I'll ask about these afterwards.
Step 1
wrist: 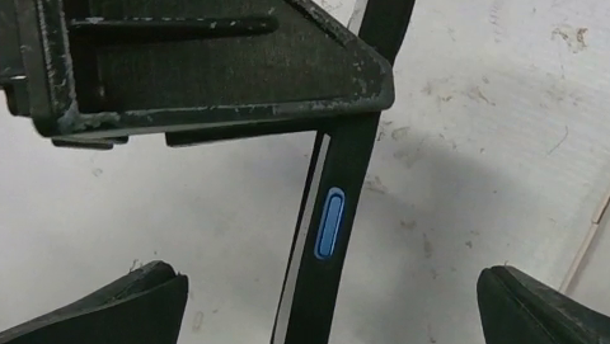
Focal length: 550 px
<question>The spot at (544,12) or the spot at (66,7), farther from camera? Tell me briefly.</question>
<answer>The spot at (544,12), I'd say.</answer>
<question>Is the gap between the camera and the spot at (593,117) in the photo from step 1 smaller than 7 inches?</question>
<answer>Nope.</answer>
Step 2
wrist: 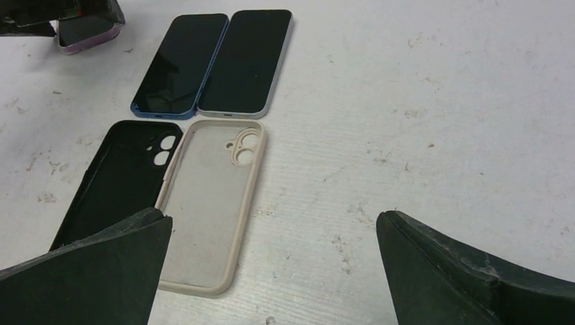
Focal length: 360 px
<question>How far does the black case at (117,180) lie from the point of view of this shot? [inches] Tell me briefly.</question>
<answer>Roughly 12.5 inches from the viewpoint.</answer>
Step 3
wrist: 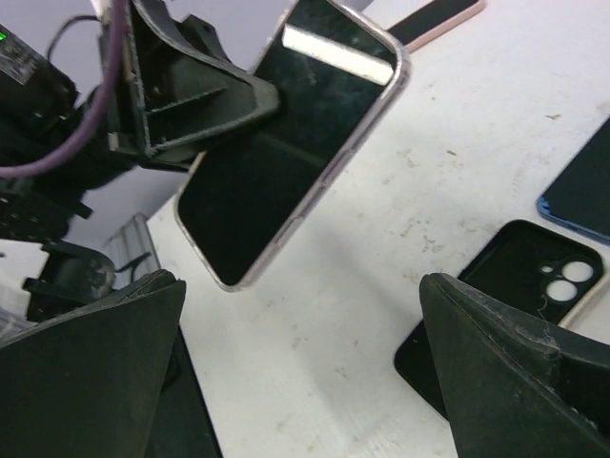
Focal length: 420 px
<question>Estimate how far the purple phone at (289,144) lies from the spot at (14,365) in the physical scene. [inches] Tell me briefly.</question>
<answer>6.0 inches</answer>
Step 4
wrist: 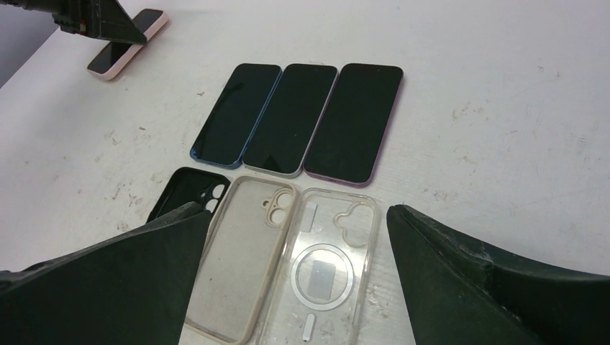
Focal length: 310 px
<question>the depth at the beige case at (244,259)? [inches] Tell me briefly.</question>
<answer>Somewhere near 11.4 inches.</answer>
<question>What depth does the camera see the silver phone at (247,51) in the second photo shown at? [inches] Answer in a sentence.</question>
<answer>Its depth is about 14.9 inches.</answer>
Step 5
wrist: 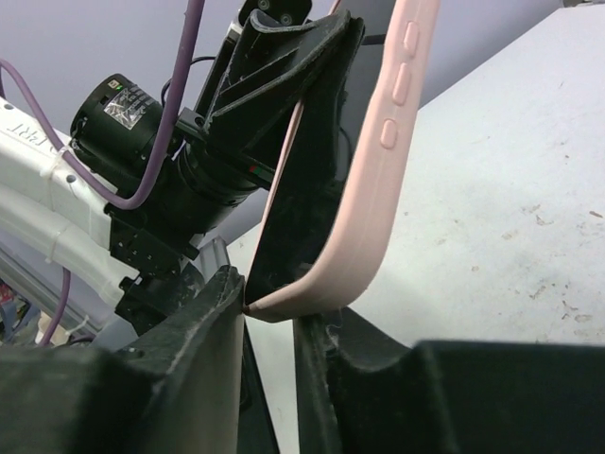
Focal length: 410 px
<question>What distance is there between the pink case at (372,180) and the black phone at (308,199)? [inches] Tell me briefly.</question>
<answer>About 1.3 inches.</answer>
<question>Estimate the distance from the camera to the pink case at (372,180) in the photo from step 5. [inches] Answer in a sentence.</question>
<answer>The camera is 3.4 inches from the pink case at (372,180) in the photo from step 5.</answer>
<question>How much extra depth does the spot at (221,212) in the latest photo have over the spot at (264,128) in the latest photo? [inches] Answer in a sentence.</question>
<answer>I'd say 4.0 inches.</answer>
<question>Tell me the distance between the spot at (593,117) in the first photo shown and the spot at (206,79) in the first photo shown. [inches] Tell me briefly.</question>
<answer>About 8.4 inches apart.</answer>
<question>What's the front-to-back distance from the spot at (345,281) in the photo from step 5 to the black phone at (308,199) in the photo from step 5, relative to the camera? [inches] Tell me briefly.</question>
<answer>Looks like 1.3 inches.</answer>
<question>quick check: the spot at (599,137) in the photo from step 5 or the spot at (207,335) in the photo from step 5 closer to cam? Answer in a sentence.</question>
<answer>The nearer one is the spot at (207,335) in the photo from step 5.</answer>
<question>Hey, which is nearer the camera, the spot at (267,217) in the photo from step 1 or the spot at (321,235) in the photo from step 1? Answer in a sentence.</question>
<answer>The spot at (321,235) in the photo from step 1 is closer.</answer>
